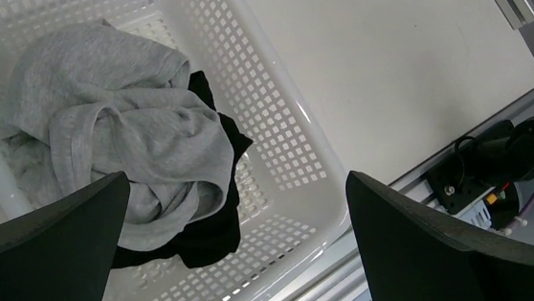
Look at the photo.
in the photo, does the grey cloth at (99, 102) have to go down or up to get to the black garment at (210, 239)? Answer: down
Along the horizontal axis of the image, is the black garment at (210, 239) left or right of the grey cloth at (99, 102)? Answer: right
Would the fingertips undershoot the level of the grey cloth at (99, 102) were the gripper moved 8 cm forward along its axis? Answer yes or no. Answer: yes
